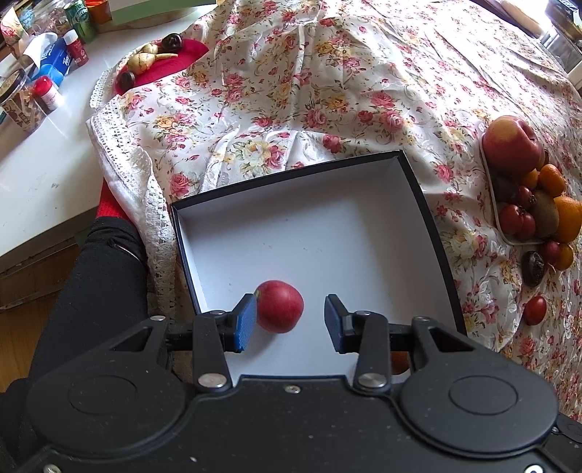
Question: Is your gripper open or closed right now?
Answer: It is open.

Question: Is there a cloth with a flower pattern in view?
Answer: Yes, a cloth with a flower pattern covers much of the surface.

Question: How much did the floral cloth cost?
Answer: I can't tell the price of the cloth from the photo.

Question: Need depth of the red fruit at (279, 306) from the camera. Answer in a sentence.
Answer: The red fruit at (279, 306) appears at a camera distance of 0.179 meters.

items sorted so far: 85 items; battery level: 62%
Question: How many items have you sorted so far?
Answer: I have sorted 85 items so far.

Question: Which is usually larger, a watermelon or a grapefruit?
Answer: A watermelon is usually larger than a grapefruit.

